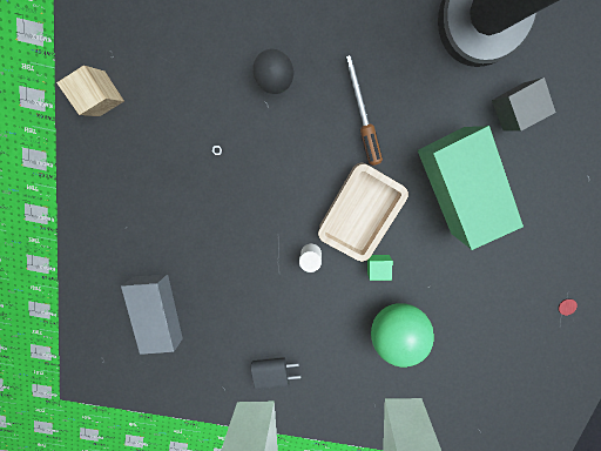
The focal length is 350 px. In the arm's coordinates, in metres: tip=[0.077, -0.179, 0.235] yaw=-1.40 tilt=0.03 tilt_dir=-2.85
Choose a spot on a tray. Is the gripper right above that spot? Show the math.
Tray: pixel (362, 211)
Spot straight below the gripper: (325, 228)
Offset right in the picture ≈ 0.043 m
Offset up in the picture ≈ 0.014 m
Picture right, in the arm's axes = (cos(yaw), sin(yaw)) = (cos(-1.40), sin(-1.40)) = (0.170, -0.985)
Picture up, in the arm's axes = (-sin(yaw), cos(yaw)) = (0.985, 0.170)
Move = offset right × picture right + offset up × picture up = 0.043 × (0.170, -0.985) + 0.014 × (0.985, 0.170) = (0.021, -0.040) m
Target = tip + move = (0.077, -0.179) + (0.021, -0.040) = (0.098, -0.219) m
Distance to move = √(0.021² + (-0.040)²) = 0.045 m
Lined up (within 0.02 m)? 0.045 ≥ 0.02, so no
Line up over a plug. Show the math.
Plug: pixel (271, 374)
Spot straight below the gripper: (325, 228)
Offset right in the picture ≈ -0.072 m
Offset up in the picture ≈ -0.193 m
Picture right, in the arm's axes = (cos(yaw), sin(yaw)) = (cos(-1.40), sin(-1.40)) = (0.170, -0.985)
Picture up, in the arm's axes = (-sin(yaw), cos(yaw)) = (0.985, 0.170)
Move = offset right × picture right + offset up × picture up = -0.072 × (0.170, -0.985) + (-0.193) × (0.985, 0.170) = (-0.202, 0.038) m
Target = tip + move = (0.077, -0.179) + (-0.202, 0.038) = (-0.125, -0.141) m
Distance to move = √((-0.202)² + 0.038²) = 0.206 m
Lined up before the move (within 0.02 m)? 0.206 ≥ 0.02, so no
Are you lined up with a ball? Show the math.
Ball: pixel (402, 335)
Spot straight below the gripper: (325, 228)
Offset right in the picture ≈ 0.081 m
Offset up in the picture ≈ -0.109 m
Picture right, in the arm's axes = (cos(yaw), sin(yaw)) = (cos(-1.40), sin(-1.40)) = (0.170, -0.985)
Picture up, in the arm's axes = (-sin(yaw), cos(yaw)) = (0.985, 0.170)
Move = offset right × picture right + offset up × picture up = 0.081 × (0.170, -0.985) + (-0.109) × (0.985, 0.170) = (-0.094, -0.098) m
Target = tip + move = (0.077, -0.179) + (-0.094, -0.098) = (-0.017, -0.277) m
Distance to move = √((-0.094)² + (-0.098)²) = 0.136 m
Lined up (within 0.02 m)? 0.136 ≥ 0.02, so no
